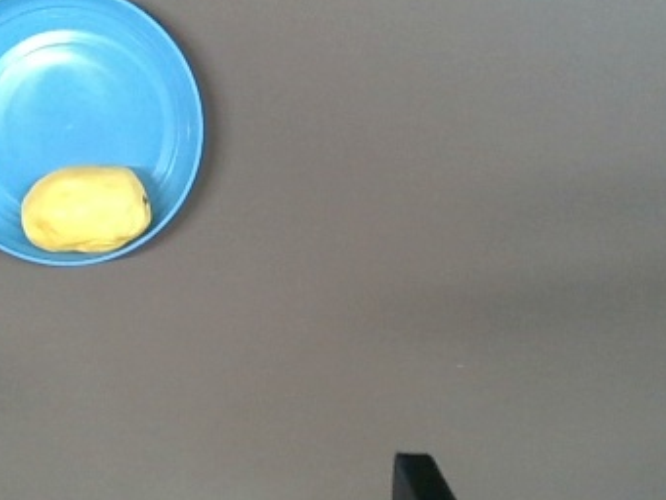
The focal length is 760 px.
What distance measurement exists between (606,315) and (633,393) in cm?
6.7

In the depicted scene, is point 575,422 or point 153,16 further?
point 575,422

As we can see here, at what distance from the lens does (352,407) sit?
0.604m

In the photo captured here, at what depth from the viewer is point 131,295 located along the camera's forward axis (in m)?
0.565

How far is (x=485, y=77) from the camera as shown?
1.818 ft

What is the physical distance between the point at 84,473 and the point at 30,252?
0.622ft

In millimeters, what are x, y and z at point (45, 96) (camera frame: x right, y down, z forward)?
(-208, -111, 521)

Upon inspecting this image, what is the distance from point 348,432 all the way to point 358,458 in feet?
0.075

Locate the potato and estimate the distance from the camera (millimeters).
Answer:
(88, 211), 500 millimeters

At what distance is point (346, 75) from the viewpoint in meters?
0.543

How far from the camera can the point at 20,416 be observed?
57.9 centimetres

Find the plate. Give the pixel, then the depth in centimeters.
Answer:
(38, 83), 51.8 centimeters

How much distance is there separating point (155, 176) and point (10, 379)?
0.658 feet

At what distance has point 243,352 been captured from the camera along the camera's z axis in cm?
58.5

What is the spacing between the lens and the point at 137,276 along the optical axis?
56.2 cm

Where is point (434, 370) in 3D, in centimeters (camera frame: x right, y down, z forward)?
(7.5, 9.1, 60.3)

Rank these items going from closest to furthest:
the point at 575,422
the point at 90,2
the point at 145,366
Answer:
1. the point at 90,2
2. the point at 145,366
3. the point at 575,422

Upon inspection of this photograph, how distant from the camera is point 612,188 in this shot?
1.914ft
